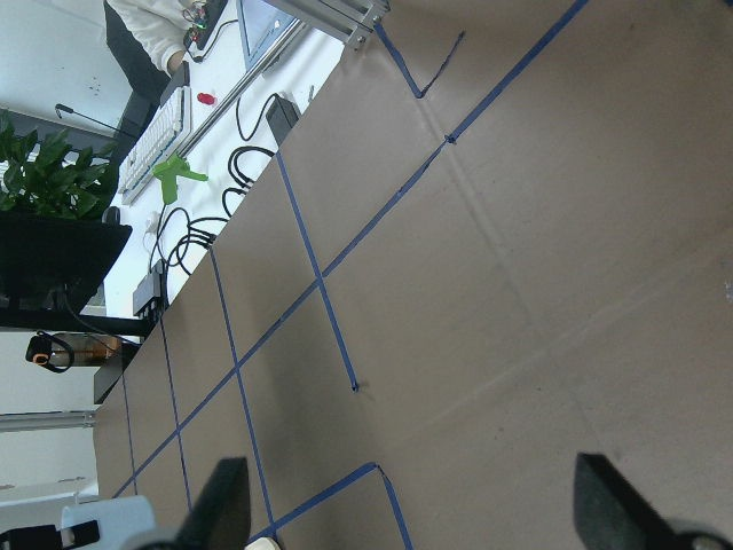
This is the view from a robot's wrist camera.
**Measure pixel [509, 117] to pixel [47, 466], straight line. Answer in mm. Digits only.**
1334

**What's the z-distance of pixel [653, 241] from the camera in mm? Digits only.**
392

**From pixel [620, 287], how far is pixel [55, 417] in mm? Digits only.**
1342

**Can you see whether pixel [47, 466] or pixel [348, 103] is farther from the camera?**
pixel [47, 466]

**Give me the depth of pixel [509, 117]. Answer in mm. Digits only.**
501

**Pixel [55, 417] farther than pixel [337, 70] by in mm? Digits only.**
578

